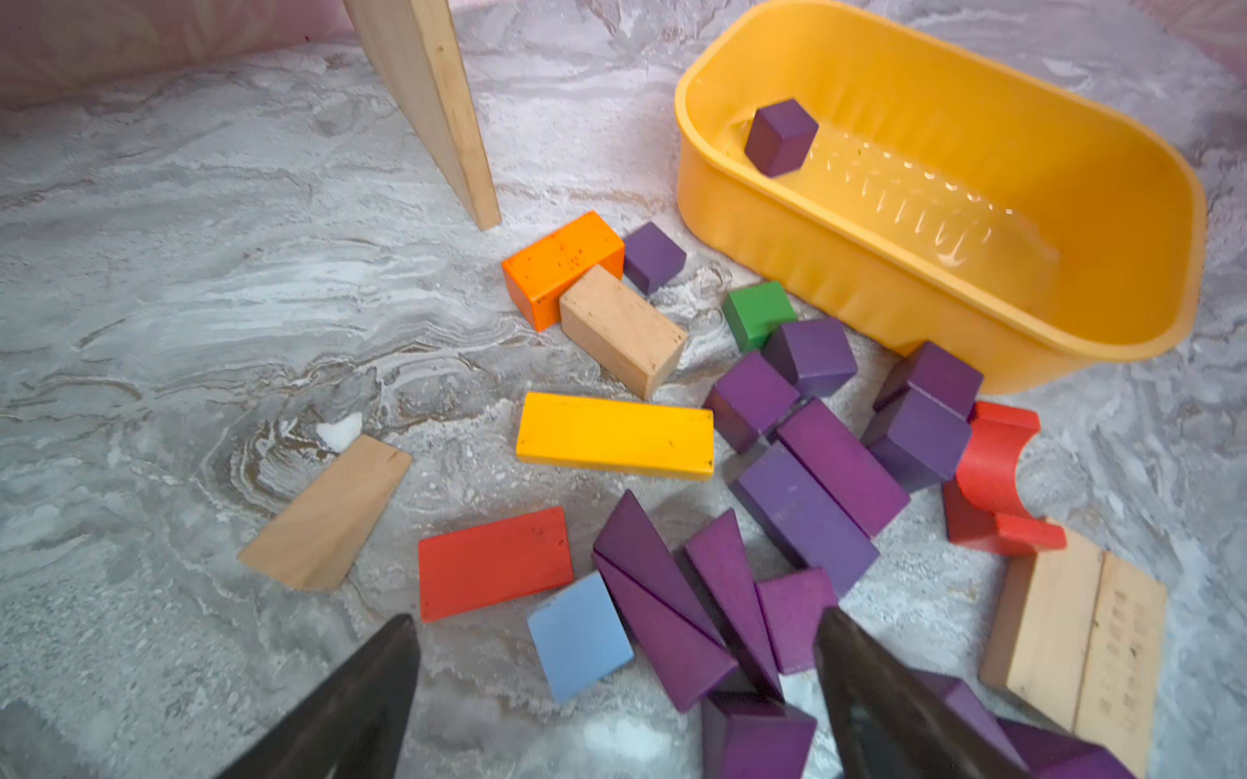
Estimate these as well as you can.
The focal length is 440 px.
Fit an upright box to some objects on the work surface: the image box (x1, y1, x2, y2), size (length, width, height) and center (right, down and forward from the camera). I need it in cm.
1. natural wooden block: [238, 436, 412, 591]; [5.9, 3.1, 2.6]; [-12.0, 4.7, 18.6] cm
2. orange block: [502, 211, 625, 332]; [6.1, 3.4, 3.0]; [-3.1, -5.5, 23.5] cm

